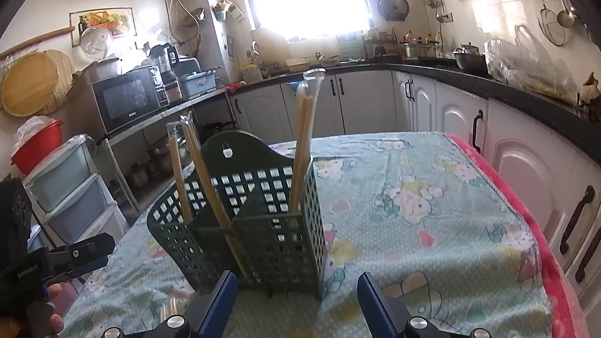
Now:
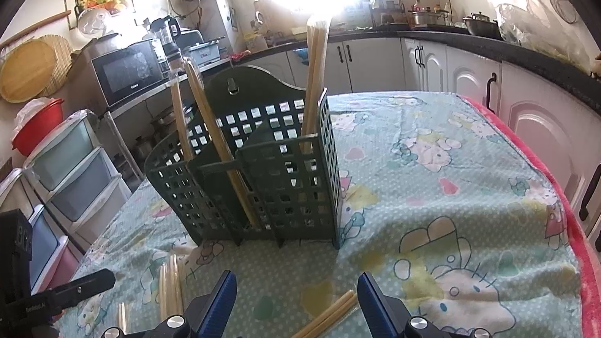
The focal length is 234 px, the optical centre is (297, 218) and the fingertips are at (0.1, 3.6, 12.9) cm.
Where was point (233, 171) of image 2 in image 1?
[229, 235]
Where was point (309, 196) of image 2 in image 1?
[295, 259]
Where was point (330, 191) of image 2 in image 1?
[313, 256]
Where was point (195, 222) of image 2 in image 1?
[193, 271]
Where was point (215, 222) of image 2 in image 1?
[212, 273]
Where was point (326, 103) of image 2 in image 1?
[312, 172]
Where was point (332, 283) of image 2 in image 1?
[314, 332]
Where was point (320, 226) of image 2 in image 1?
[305, 282]
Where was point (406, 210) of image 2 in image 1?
[383, 266]
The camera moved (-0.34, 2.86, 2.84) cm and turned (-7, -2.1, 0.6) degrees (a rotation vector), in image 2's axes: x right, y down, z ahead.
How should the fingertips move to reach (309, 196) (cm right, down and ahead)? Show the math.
In image 1: (295, 259)
Lens distortion: small
Without the rotation = (295, 259) rotated by (7, 2.1, -0.6) degrees = (304, 230)
Shift in y = 230 - 196 = 34 px
Pixels from centre = 230 - 218 = 12 px
Depth = (focal length * move down - pixels from centre * move ahead) / shift = (234 * 2.86 - 12 * 2.84) / 34 = (669.24 - 34.08) / 34 = 635.16 / 34 = 18.7 cm
Right of the camera = (x - centre x) * depth / focal length = (309 - 297) * 18.7 / 234 = 1.0 cm
Down from the camera = (y - centre y) * depth / focal length = (196 - 218) * 18.7 / 234 = -1.8 cm
From the fingertips = (right, down, depth) - fingertips = (1.0, -1.8, 18.7) - (0.1, 3.6, 12.9) = (0.9, -5.4, 5.8) cm
Between the fingers? no
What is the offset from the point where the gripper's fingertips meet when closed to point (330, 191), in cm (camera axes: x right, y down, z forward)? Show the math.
In image 1: (313, 256)
Lens distortion: small
Without the rotation = (313, 256) rotated by (7, 2.1, -0.6) degrees = (322, 227)
Shift in y = 227 - 191 = 36 px
Pixels from centre = 227 - 218 = 9 px
Depth = (focal length * move down - pixels from centre * move ahead) / shift = (234 * 2.86 - 9 * 2.84) / 36 = (669.24 - 25.56) / 36 = 643.68 / 36 = 17.9 cm
Right of the camera = (x - centre x) * depth / focal length = (330 - 297) * 17.9 / 234 = 2.5 cm
Down from the camera = (y - centre y) * depth / focal length = (191 - 218) * 17.9 / 234 = -2.1 cm
From the fingertips = (right, down, depth) - fingertips = (2.5, -2.1, 17.9) - (0.1, 3.6, 12.9) = (2.4, -5.7, 5.0) cm
Between the fingers? no
